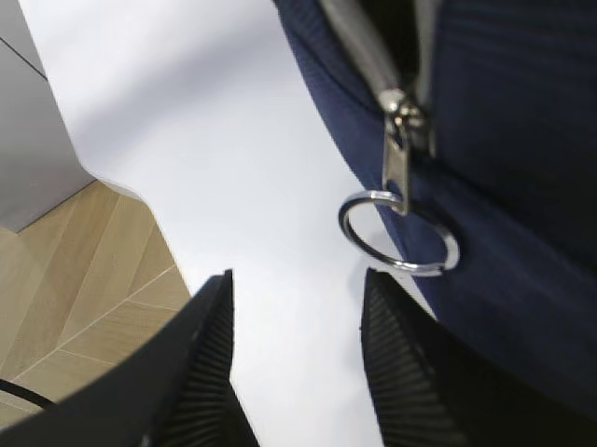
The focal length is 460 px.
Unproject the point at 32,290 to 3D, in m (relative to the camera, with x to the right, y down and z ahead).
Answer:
(-0.718, 0.225, 1.234)

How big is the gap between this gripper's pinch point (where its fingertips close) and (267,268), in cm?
8.3

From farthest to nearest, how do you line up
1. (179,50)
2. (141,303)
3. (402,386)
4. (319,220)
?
(141,303) → (179,50) → (319,220) → (402,386)

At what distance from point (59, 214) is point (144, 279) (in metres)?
0.407

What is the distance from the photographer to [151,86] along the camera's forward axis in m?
0.281

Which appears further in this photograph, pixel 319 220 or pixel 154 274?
pixel 154 274

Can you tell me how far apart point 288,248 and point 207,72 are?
0.424 feet

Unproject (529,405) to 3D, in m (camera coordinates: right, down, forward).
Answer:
(0.032, 0.028, 0.064)

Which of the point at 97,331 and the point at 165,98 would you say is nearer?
the point at 165,98

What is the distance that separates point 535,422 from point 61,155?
1370 mm

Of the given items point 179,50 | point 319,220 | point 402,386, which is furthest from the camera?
point 179,50

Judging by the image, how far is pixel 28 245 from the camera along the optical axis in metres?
1.317

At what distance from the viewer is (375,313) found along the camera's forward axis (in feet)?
0.340

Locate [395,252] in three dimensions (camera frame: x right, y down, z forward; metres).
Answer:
(0.040, 0.019, 0.191)

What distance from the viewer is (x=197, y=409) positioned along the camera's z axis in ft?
0.270

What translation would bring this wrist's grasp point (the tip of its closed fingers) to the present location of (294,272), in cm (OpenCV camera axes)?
(-0.2, 0.3, 7.7)

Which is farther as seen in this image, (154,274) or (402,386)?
(154,274)

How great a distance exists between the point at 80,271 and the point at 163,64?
1074mm

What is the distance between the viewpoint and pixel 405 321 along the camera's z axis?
9.0 cm

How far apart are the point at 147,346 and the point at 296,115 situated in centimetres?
17.2

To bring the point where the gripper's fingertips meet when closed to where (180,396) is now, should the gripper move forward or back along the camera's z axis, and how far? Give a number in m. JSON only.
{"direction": "back", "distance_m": 0.051}

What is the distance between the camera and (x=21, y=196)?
1.273 meters

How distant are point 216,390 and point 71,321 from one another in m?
1.205

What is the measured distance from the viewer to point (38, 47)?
0.341 meters

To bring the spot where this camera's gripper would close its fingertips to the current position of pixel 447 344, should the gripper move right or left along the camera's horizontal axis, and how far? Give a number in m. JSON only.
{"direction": "right", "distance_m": 0.028}

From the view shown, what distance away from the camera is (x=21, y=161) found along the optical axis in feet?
3.930

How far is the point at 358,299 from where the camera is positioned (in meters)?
0.186
